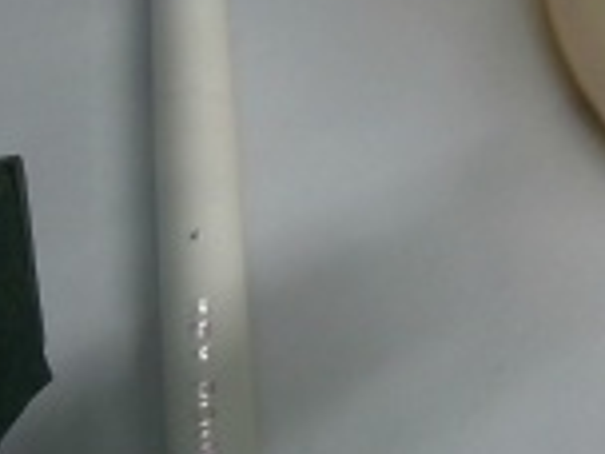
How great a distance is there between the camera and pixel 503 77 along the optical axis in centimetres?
17.6

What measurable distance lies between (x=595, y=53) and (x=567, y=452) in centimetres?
7.6

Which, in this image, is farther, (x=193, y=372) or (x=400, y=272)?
(x=400, y=272)

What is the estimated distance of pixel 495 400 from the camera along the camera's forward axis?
151 millimetres

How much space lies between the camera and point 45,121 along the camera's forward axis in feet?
0.45

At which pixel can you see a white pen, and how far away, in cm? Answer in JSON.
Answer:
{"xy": [201, 320], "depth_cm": 12.9}

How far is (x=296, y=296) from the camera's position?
144 millimetres

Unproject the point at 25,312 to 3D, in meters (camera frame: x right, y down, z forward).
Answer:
(-0.028, 0.008, 0.090)

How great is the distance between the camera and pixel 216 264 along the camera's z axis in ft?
0.44

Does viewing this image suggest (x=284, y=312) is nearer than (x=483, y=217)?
Yes

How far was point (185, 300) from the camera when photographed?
0.13 m

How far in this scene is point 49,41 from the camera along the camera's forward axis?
14.2 centimetres

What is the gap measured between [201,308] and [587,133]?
96 mm

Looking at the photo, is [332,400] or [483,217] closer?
[332,400]

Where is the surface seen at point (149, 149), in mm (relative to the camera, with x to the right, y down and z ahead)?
(-25, -13, 142)

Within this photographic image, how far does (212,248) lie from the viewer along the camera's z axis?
0.13 metres

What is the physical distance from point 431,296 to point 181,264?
46 mm

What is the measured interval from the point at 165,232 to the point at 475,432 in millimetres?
62
